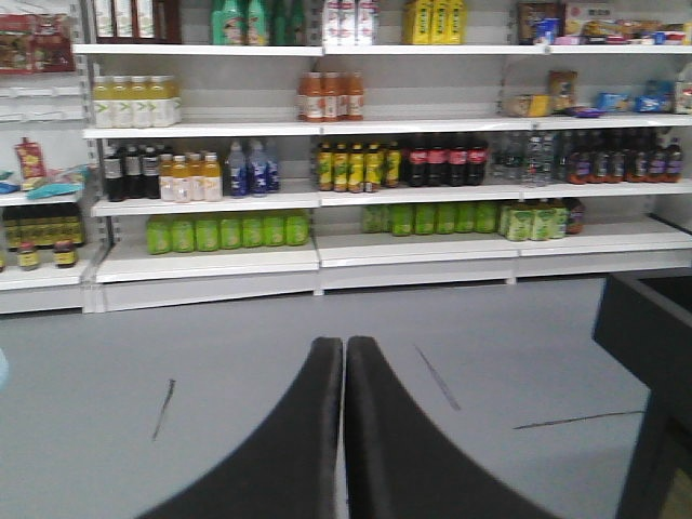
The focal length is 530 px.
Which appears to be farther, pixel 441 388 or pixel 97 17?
pixel 97 17

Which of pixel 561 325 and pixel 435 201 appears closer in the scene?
pixel 561 325

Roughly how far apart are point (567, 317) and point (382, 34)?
1414mm

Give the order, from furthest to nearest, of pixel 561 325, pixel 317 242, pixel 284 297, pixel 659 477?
1. pixel 317 242
2. pixel 284 297
3. pixel 561 325
4. pixel 659 477

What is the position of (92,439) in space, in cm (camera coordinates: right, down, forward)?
(-68.1, 53.2, 146.7)

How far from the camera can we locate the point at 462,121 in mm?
2273

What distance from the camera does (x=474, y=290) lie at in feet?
7.719

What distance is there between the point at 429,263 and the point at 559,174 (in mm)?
761

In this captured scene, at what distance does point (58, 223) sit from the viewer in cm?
211.8

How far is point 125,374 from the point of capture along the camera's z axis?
175.0 cm

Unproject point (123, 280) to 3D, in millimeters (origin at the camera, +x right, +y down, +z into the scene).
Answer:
(-866, 145, 2122)

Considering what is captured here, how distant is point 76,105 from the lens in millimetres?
2231

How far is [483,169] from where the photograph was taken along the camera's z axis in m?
2.401

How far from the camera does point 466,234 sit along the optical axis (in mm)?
2558

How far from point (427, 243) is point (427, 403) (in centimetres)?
96.0

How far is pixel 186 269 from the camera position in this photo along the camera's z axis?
2.165 metres

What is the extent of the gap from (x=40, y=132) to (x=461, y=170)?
1792mm

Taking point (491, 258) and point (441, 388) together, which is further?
point (491, 258)

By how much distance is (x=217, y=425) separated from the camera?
1.523 metres

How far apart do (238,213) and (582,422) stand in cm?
152.6

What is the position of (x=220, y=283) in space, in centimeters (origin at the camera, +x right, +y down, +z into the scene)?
(-50.8, 16.5, 219.9)

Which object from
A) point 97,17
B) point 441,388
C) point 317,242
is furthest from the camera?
point 317,242

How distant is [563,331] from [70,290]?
1899mm
